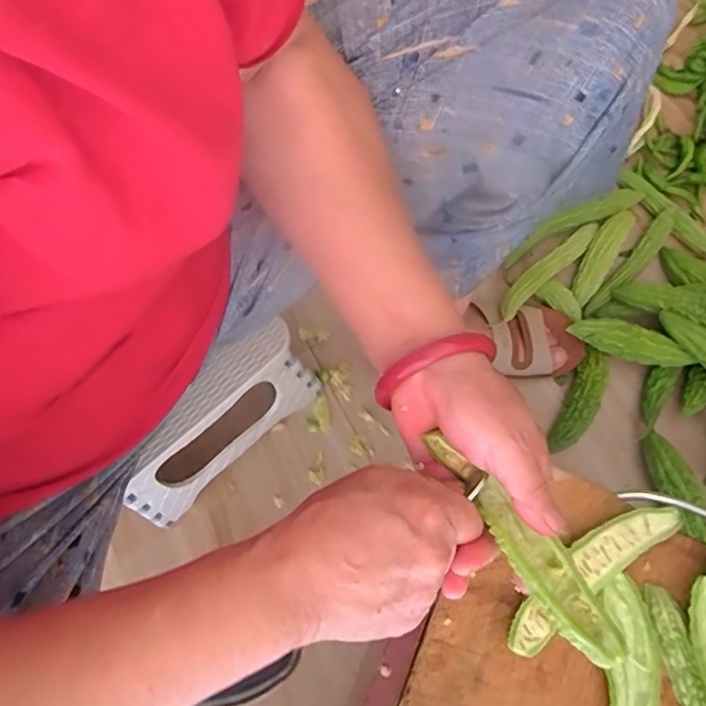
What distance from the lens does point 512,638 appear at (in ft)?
1.246

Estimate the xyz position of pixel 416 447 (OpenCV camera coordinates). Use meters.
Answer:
(0.037, 0.055, 0.332)

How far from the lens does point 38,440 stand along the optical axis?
29.9 centimetres

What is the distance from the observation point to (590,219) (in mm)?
736

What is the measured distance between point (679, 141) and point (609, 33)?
53.8 cm

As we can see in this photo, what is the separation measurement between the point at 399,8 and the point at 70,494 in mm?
355

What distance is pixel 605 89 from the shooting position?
349 millimetres

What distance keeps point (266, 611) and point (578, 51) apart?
0.343 metres

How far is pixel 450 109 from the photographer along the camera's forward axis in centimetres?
35.1

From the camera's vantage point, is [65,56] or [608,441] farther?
[608,441]

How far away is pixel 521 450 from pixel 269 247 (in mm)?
216

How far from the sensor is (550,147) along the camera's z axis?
1.217 ft

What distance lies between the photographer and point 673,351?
25.42 inches

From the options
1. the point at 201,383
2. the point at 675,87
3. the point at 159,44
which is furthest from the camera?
the point at 675,87

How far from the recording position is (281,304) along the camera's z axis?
47.7cm

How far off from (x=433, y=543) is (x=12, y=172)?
0.771 ft

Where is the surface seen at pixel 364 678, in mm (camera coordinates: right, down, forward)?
(12, 334, 590)

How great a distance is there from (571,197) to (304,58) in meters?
0.316

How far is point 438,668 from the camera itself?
1.274ft

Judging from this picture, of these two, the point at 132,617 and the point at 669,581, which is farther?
the point at 669,581

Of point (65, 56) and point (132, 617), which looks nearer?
point (65, 56)

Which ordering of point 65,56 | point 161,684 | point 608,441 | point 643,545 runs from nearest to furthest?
1. point 65,56
2. point 161,684
3. point 643,545
4. point 608,441

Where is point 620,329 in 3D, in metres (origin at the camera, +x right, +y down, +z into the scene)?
(0.300, -0.026, 0.644)
